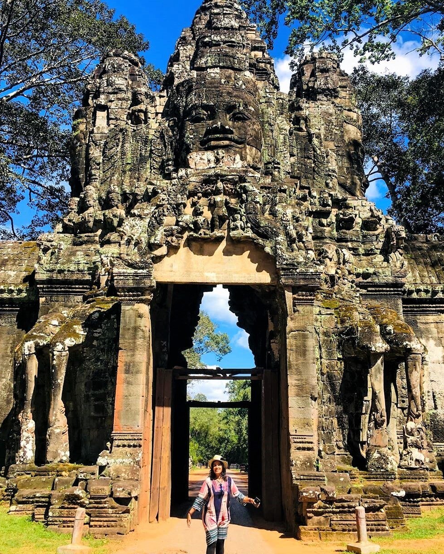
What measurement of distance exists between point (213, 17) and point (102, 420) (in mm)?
14144

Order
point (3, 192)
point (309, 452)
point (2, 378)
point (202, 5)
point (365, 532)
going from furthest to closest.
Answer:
point (3, 192) > point (202, 5) > point (2, 378) > point (309, 452) > point (365, 532)

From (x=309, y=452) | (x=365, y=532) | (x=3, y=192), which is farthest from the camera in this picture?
(x=3, y=192)

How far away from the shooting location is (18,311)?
1594cm

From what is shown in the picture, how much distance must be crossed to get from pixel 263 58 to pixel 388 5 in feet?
15.3

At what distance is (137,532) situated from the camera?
10034 millimetres

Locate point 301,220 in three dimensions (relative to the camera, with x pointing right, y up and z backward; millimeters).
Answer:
(1699, 1209, -12297)

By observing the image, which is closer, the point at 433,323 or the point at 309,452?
the point at 309,452

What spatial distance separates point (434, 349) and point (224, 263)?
7.46 m

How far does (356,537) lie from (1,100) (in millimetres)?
22985

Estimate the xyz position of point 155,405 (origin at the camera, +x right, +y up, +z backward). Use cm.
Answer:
(-143, -278, -1238)

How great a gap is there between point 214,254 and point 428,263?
8.06m

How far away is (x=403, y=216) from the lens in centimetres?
2924

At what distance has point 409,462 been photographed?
11.8 m

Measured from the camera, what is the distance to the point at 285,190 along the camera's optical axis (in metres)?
14.9

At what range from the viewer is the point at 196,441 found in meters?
51.2

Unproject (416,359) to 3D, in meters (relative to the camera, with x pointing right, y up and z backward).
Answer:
(4.14, -1.77, -12.14)

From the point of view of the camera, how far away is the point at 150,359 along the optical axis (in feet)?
39.1

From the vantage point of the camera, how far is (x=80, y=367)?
12364 mm

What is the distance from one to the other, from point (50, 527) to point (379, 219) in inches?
444

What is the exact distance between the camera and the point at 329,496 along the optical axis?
9.41 m

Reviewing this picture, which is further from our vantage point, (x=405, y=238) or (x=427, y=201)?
(x=427, y=201)

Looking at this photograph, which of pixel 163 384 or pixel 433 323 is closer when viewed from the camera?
pixel 163 384
